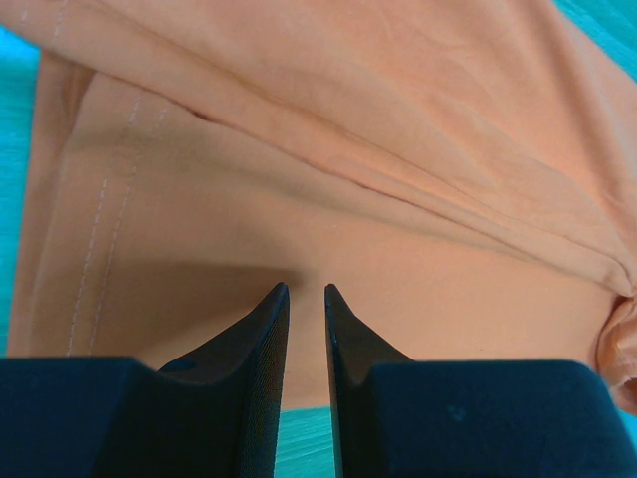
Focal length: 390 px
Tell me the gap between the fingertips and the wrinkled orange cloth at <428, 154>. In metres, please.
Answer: Distance is 0.083 m.
